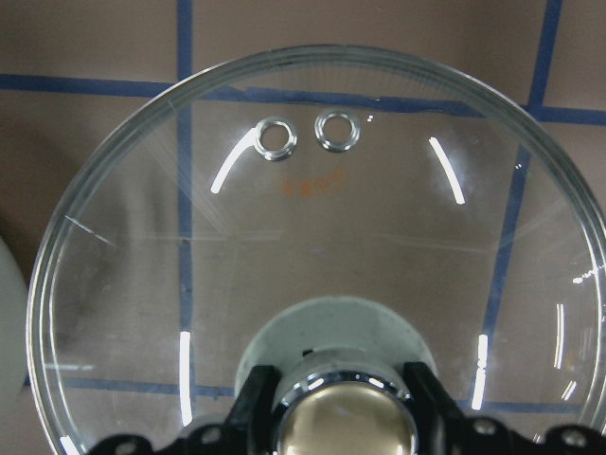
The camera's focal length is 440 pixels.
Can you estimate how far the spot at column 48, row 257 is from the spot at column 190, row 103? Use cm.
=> 8.8 centimetres
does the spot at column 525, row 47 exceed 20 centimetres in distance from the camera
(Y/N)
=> Y
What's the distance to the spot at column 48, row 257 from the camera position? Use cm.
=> 18.5 centimetres
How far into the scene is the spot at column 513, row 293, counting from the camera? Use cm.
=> 34.2 centimetres
